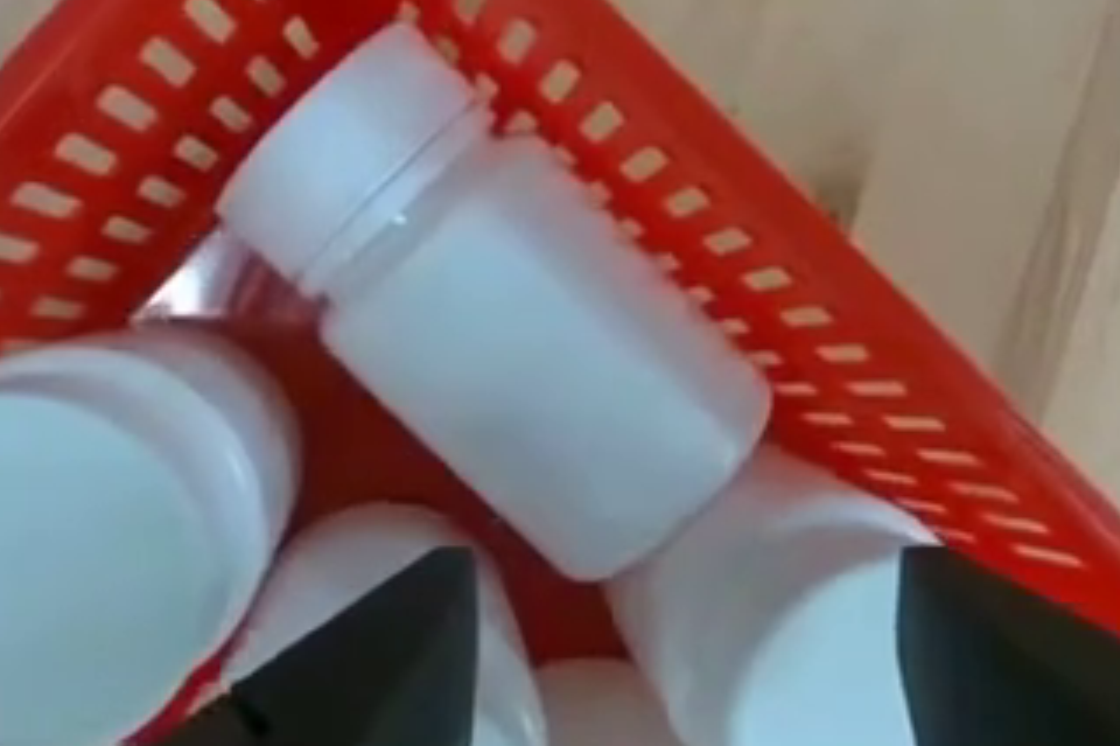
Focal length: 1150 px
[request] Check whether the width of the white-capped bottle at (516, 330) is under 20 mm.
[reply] nope
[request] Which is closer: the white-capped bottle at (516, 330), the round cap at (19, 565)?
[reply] Pretty sure it's the round cap.
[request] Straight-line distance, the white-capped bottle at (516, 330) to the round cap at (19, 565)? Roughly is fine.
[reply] roughly 2 in
